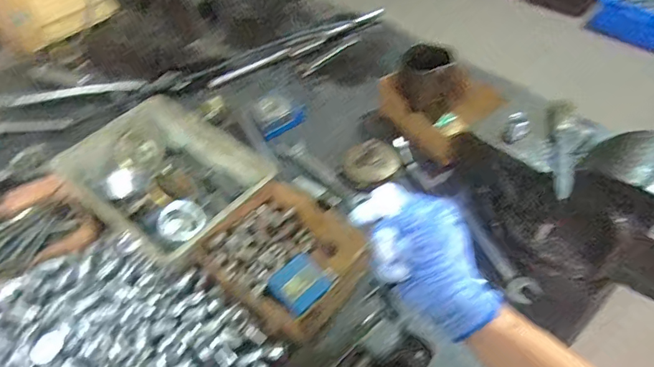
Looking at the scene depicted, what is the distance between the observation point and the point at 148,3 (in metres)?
0.859

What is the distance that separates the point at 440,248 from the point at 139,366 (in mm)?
320

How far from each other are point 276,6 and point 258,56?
15.8 cm

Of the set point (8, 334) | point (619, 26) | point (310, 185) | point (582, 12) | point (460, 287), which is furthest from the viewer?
point (582, 12)

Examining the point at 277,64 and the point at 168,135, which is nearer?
the point at 168,135

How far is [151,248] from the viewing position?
0.534 metres

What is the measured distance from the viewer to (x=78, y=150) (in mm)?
615

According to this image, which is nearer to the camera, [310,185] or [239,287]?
[239,287]

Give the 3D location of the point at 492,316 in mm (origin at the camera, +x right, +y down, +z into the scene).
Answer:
(128, 103, 363)

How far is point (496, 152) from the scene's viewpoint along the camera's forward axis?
537mm

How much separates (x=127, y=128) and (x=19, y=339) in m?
0.289

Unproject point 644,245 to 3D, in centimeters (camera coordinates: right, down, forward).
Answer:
(32.5, 6.3, 48.2)

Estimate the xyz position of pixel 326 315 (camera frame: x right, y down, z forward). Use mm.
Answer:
(-1, 140, 499)

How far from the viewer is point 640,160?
1.504ft

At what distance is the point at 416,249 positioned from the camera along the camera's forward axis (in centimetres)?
37.6

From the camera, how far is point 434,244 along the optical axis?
0.367 m

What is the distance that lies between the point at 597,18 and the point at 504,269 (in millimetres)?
2037

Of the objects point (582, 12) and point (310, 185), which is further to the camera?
point (582, 12)

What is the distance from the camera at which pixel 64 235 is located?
584mm

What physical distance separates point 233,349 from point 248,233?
13.7 cm

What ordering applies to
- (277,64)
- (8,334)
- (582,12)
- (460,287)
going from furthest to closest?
(582,12) > (277,64) > (8,334) > (460,287)

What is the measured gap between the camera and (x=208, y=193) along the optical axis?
1.993ft

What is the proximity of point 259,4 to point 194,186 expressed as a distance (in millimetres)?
498
